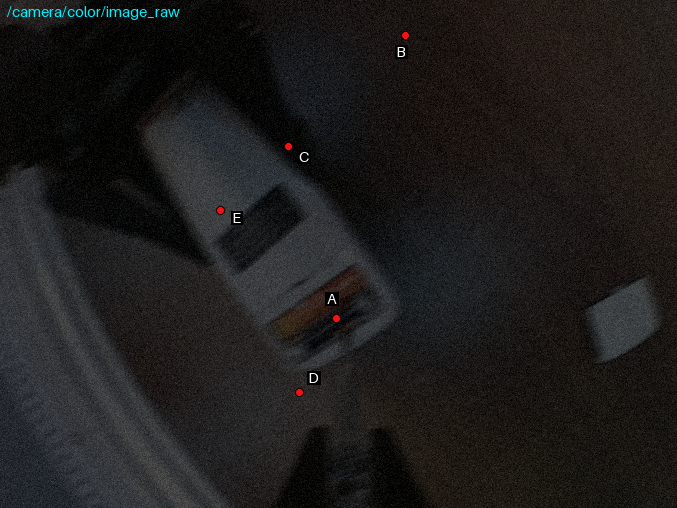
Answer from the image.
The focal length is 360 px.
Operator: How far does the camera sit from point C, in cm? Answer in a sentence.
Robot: Point C sits about 11.8 cm away.
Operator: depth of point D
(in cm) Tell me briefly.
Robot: 17.3 cm, roughly.
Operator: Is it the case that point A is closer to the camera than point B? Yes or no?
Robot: yes
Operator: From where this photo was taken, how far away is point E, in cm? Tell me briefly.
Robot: 13.4 cm from the camera.
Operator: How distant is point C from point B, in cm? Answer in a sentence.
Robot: It comes to 12.3 cm.
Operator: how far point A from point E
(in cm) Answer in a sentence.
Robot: The distance is about 6.2 cm.
